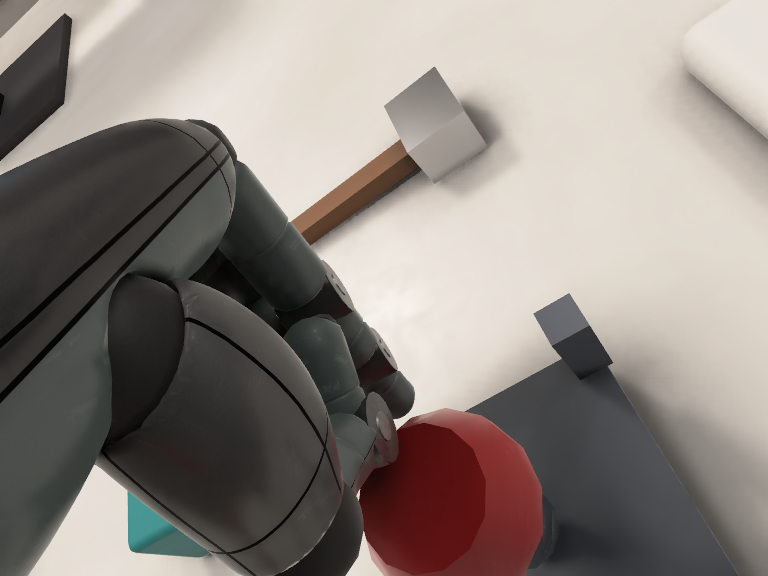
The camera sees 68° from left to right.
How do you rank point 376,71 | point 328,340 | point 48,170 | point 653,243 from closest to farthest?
point 48,170 → point 328,340 → point 653,243 → point 376,71

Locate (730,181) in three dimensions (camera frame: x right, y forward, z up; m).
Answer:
(0.183, 0.301, 0.056)

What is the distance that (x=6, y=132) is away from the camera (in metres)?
0.91

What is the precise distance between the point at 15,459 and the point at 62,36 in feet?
3.77

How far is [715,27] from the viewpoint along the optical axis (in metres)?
0.31

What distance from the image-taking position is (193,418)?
3.33 inches

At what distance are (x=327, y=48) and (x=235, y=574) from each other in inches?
18.21

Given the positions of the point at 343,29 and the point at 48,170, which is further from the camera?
the point at 343,29

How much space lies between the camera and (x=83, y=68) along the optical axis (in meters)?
0.90

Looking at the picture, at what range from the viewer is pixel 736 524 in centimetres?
23.9

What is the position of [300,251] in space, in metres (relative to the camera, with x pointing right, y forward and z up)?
(-0.023, 0.158, 0.010)

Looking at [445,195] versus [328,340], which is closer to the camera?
[328,340]

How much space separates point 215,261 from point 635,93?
0.30 meters

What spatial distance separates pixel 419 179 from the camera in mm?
419

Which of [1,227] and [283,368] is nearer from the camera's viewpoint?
[1,227]

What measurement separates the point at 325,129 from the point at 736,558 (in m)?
0.42

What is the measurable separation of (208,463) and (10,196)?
0.158 ft

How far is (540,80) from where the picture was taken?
39.9 cm

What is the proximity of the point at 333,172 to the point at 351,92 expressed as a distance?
0.09 meters

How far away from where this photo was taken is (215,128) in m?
0.14

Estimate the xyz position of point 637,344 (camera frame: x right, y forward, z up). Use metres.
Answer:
(0.129, 0.290, -0.029)

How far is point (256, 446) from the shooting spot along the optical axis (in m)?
0.09

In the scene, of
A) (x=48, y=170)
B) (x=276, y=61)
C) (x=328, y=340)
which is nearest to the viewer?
(x=48, y=170)
